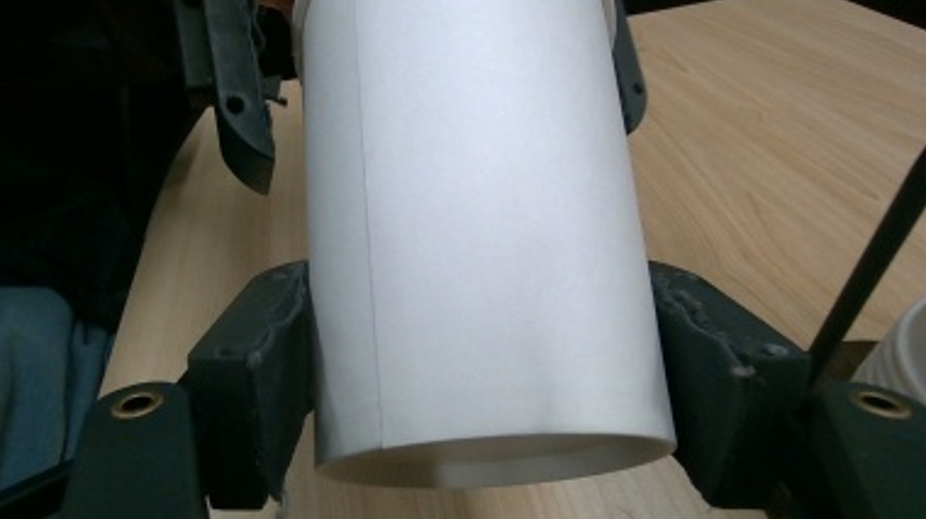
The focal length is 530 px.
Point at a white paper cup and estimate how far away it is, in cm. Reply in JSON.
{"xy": [491, 376], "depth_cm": 6.7}
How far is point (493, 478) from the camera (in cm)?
9.5
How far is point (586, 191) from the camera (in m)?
0.078
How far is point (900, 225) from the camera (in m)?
0.130
